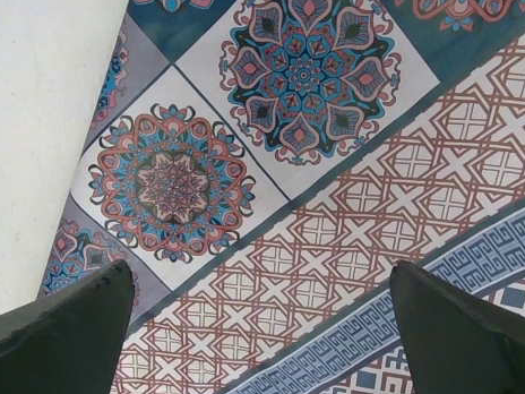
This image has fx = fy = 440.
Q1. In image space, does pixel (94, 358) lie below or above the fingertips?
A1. below

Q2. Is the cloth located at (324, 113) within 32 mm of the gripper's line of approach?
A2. nope

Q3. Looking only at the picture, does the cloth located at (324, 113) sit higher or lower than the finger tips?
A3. higher

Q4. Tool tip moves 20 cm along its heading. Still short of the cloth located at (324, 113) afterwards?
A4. nope

